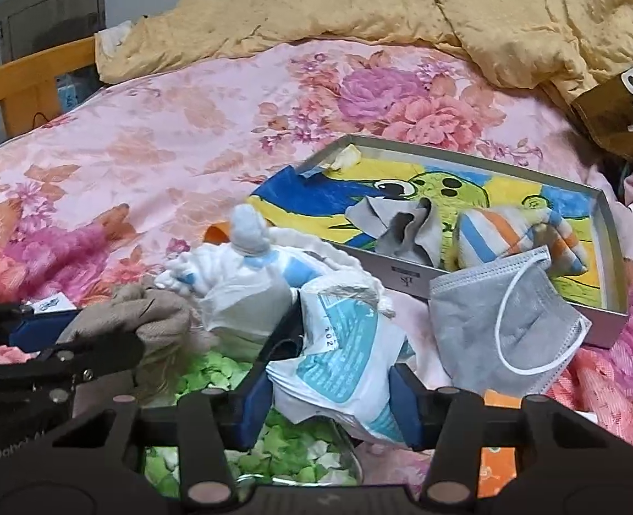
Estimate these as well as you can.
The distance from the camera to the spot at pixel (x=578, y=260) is 25.5 cm.
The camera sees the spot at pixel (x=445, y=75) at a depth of 58.5 cm.
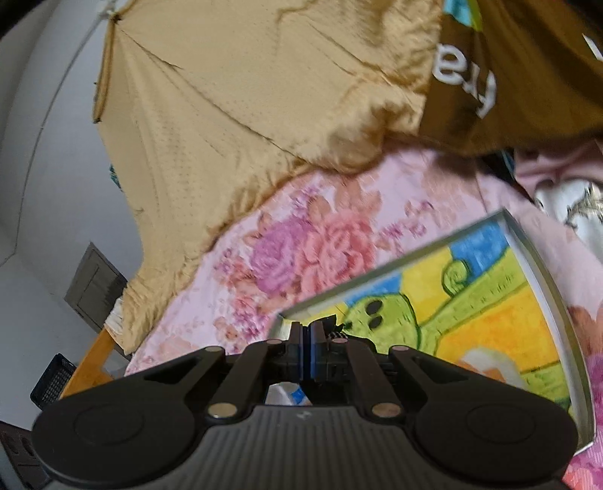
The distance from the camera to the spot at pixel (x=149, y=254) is 86.3 cm.
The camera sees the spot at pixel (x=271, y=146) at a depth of 53.2 cm.
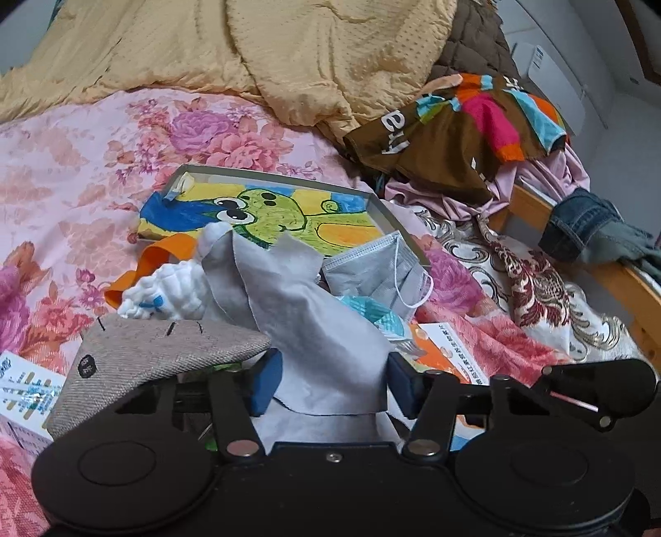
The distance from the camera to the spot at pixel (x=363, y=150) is 60.1 cm.
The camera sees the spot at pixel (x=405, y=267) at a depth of 29.3 cm.
